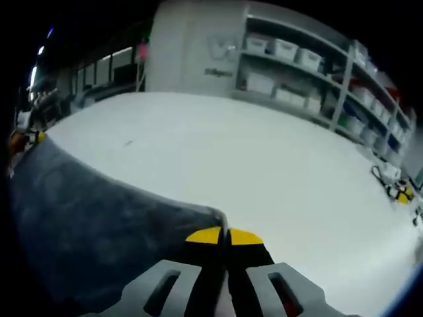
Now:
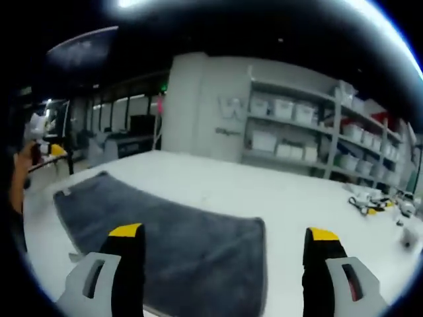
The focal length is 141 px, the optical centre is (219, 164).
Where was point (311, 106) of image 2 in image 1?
[318, 54]
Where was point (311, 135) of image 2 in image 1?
[315, 86]
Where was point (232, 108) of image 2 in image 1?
[224, 48]
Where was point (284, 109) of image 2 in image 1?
[286, 50]
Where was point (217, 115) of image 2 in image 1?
[207, 55]
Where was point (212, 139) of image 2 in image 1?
[201, 79]
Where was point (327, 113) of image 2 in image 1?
[336, 68]
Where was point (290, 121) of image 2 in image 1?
[293, 64]
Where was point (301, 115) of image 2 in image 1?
[305, 59]
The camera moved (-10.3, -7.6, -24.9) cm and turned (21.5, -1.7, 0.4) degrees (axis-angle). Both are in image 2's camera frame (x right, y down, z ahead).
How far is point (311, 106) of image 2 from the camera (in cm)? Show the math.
In image 1: (318, 54)
Lens distortion: too large to triangulate
Depth by eye ~ 207.4 cm
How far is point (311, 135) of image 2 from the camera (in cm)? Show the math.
In image 1: (315, 86)
Lens distortion: too large to triangulate
Depth by eye ~ 222.5 cm
